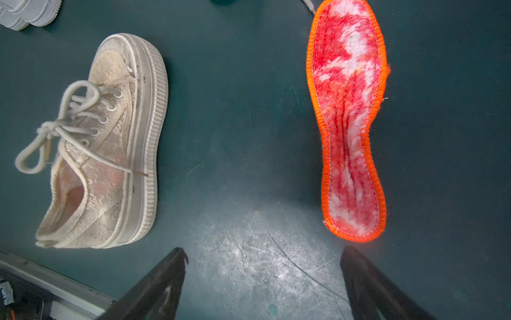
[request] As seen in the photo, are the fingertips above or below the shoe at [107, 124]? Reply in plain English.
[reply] In the photo, the fingertips are below the shoe at [107, 124].
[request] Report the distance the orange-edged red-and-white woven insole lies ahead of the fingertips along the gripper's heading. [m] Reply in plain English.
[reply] 0.14 metres ahead.
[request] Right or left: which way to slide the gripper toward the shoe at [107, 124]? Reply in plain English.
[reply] For the shoe at [107, 124], it's left.
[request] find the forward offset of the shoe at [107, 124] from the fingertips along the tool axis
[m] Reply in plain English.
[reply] 0.13 metres or so.
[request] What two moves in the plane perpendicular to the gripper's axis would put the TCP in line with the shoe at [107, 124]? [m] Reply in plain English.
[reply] It's 0.18 metres to the left and 0.03 metres up in the gripper's frame.
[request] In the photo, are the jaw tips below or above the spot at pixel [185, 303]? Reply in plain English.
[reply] The jaw tips appear above the spot at pixel [185, 303] in the photo.
